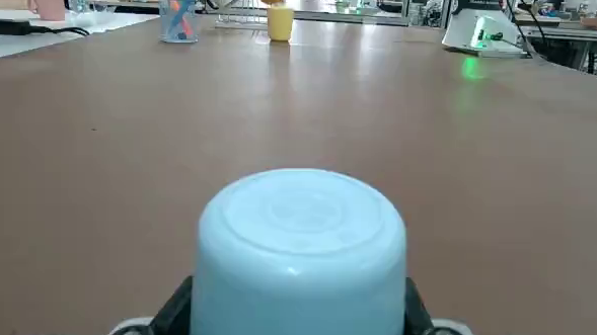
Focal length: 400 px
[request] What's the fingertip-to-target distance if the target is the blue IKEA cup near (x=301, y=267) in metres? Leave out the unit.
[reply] 0.069
